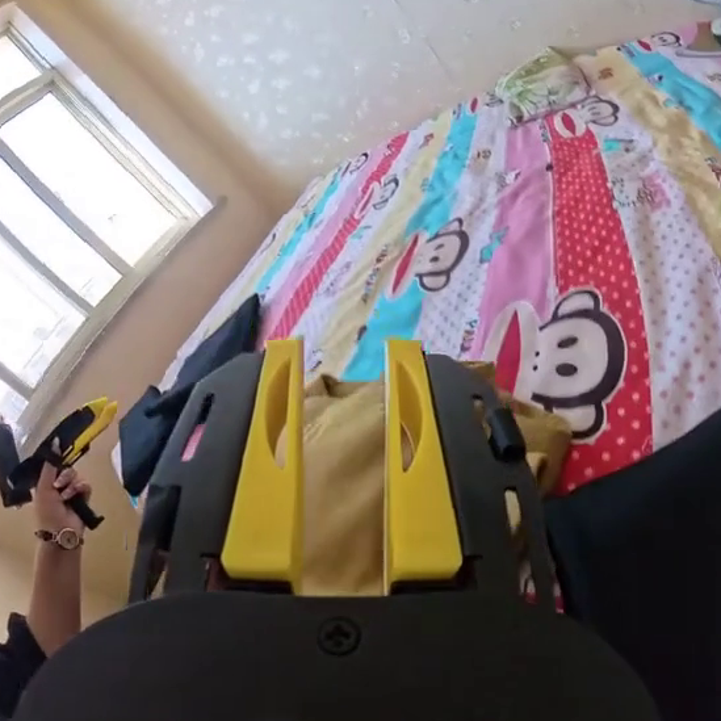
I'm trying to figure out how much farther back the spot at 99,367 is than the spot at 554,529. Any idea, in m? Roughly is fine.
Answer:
Something like 1.3 m.
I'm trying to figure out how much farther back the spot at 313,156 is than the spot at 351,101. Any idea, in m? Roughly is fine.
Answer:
Something like 0.4 m.
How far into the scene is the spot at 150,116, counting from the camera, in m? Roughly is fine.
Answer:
The spot at 150,116 sits about 1.7 m away.
